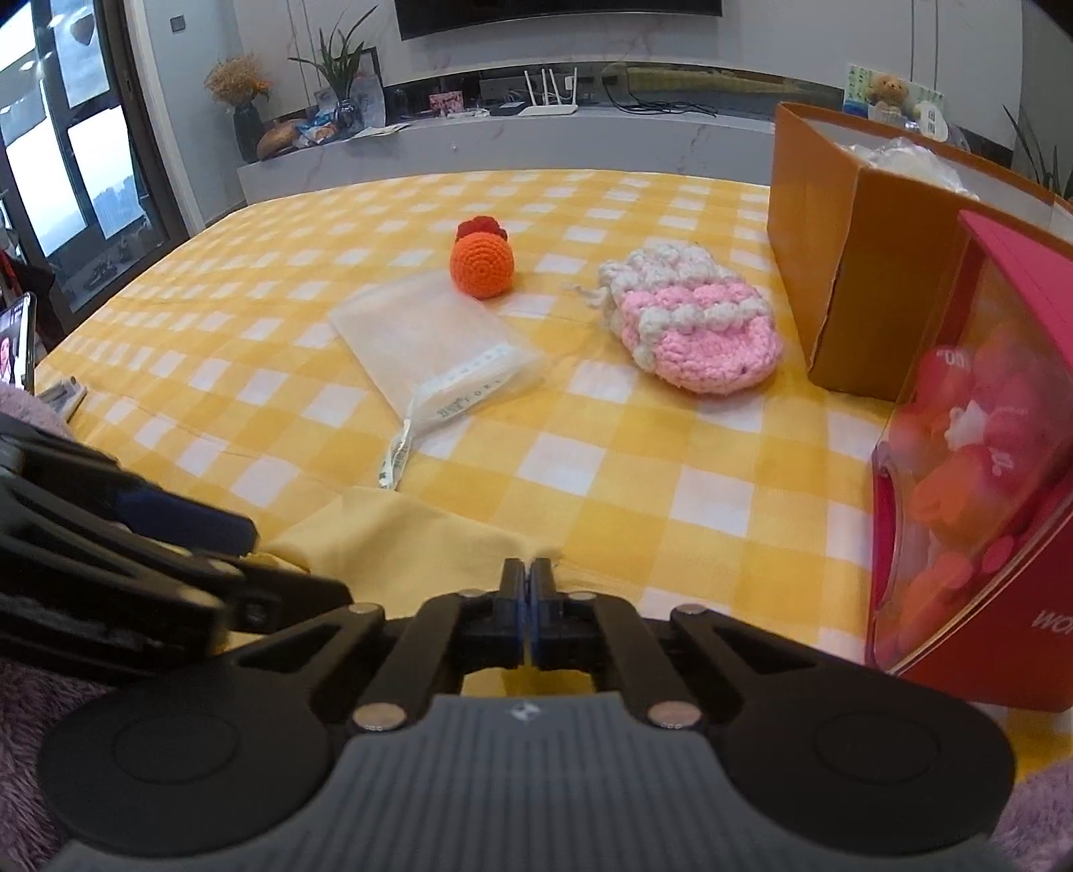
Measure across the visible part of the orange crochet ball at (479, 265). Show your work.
True span ~ 3.9 cm
Edge pixels: (449, 265), (514, 265)
Span in pixels = 514 - 449 = 65 px
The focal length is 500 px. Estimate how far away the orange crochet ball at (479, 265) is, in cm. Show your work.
Distance = focal length * true span / span in pixels = 500 * 3.9 / 65 = 30.0 cm
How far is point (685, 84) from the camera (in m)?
1.349
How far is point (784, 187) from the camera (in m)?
0.274
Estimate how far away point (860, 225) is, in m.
0.156
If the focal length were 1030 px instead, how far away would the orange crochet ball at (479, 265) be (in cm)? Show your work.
Distance = focal length * true span / span in pixels = 1030 * 3.9 / 65 = 61.8 cm
